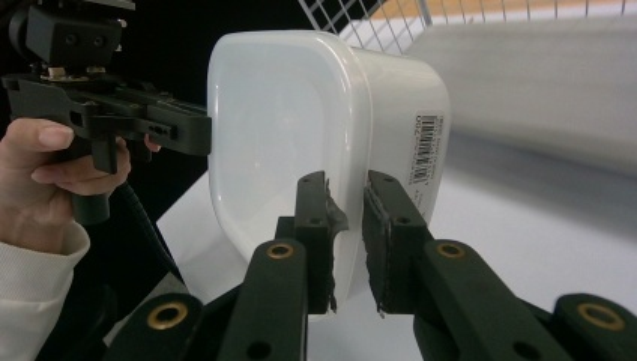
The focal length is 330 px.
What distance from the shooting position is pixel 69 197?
248 mm

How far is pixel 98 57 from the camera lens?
21.9 centimetres

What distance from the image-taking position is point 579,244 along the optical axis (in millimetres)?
214

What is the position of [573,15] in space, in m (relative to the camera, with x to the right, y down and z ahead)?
(0.248, -0.160, 0.315)

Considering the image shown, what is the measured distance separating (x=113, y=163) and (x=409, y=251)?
0.202m

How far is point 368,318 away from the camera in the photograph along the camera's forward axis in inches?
10.10

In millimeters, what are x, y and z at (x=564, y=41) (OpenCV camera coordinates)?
(230, -130, 303)

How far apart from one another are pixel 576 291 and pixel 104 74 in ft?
1.110

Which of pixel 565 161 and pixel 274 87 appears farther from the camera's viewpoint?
pixel 565 161

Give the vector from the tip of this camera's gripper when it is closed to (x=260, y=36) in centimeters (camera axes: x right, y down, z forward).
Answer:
(-3.4, -7.0, 3.1)

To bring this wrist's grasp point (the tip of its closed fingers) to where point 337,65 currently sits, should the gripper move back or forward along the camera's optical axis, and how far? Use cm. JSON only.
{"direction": "back", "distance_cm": 2.0}

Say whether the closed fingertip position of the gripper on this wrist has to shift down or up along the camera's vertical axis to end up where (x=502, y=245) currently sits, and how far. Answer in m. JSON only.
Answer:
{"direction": "down", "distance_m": 0.042}

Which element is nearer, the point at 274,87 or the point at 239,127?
the point at 274,87

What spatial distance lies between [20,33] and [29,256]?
0.169m

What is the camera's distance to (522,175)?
262 mm

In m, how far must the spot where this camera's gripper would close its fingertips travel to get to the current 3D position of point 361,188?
0.018

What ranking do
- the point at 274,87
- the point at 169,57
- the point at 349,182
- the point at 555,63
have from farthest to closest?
the point at 169,57
the point at 555,63
the point at 274,87
the point at 349,182

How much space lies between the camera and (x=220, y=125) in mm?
194

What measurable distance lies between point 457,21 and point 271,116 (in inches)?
14.69

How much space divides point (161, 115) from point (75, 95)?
0.163 ft

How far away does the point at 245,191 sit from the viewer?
0.598ft

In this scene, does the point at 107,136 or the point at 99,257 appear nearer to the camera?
the point at 107,136

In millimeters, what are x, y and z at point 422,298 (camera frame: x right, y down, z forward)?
(23, 25, 70)

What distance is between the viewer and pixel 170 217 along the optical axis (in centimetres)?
50.9

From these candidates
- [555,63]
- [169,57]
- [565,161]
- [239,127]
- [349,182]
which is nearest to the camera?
[349,182]

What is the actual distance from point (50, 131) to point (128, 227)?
117.7cm

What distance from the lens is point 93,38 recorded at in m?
0.209
